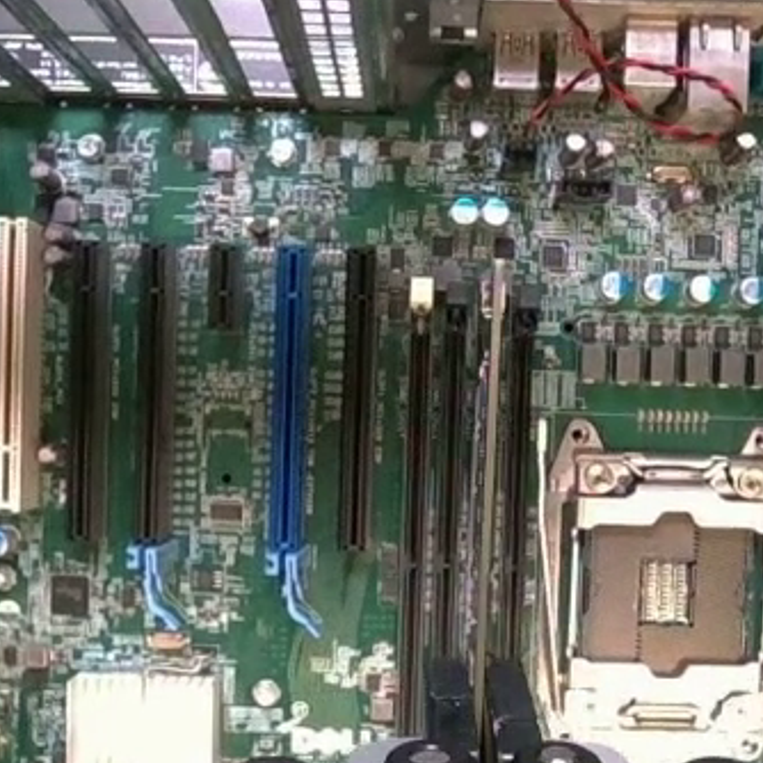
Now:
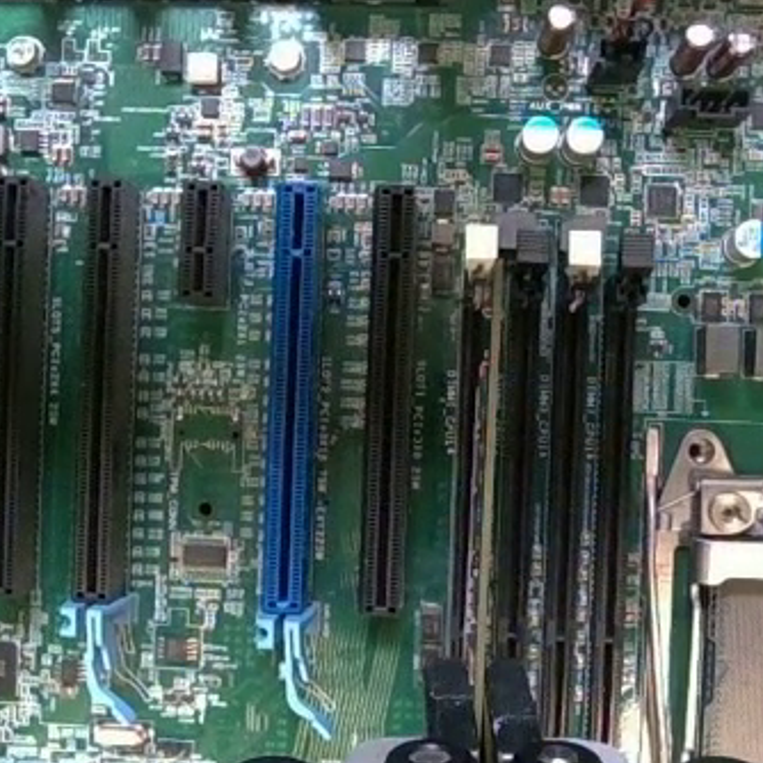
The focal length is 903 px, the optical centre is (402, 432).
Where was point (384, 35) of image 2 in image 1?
[354, 135]
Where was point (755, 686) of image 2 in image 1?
[618, 601]
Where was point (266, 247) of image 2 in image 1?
[269, 289]
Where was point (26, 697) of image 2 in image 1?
[96, 616]
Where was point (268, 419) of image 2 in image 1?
[272, 413]
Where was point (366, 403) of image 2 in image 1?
[342, 401]
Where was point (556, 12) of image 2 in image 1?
[475, 126]
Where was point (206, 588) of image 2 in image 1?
[227, 535]
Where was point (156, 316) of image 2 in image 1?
[189, 339]
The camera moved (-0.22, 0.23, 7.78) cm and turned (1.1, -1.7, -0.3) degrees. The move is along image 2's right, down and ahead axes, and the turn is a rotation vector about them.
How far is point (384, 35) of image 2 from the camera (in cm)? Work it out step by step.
Same point in image 1: (354, 135)
Lens distortion: small
Corrected for the turn = (354, 135) rotated by (-1.1, 1.7, 0.3) degrees = (383, 154)
Parallax in y = 154 - 35 = 119 px
Pixels from centre = 154 - 432 = -278 px
Depth = (focal length * move down - pixels from centre * move ahead) / parallax = (903 * 0.23 - (-278) * 7.78) / 119 = (207.69 - (-2162.84)) / 119 = 2370.53 / 119 = 19.9 cm
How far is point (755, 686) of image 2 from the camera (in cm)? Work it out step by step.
Same point in image 1: (618, 601)
Lens distortion: small
Corrected for the turn = (618, 601) rotated by (-1.1, 1.7, 0.3) degrees = (646, 622)
Parallax in x = 646 - 755 = -109 px
Pixels from centre = 646 - 402 = 244 px
Depth = (focal length * move right - pixels from centre * move ahead) / parallax = (903 * (-0.22) - 244 * 7.78) / (-109) = (-198.66 - 1898.32) / (-109) = -2096.98 / (-109) = 19.2 cm
